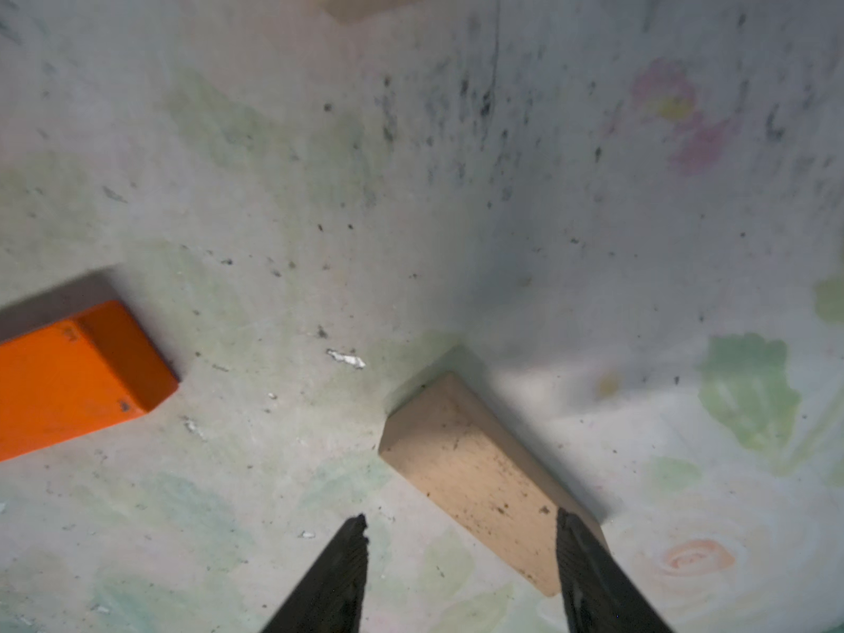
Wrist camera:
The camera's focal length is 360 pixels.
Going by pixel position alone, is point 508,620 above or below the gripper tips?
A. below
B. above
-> A
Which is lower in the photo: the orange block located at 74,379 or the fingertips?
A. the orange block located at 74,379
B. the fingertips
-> B
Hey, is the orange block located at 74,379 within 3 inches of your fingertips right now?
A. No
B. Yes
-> A
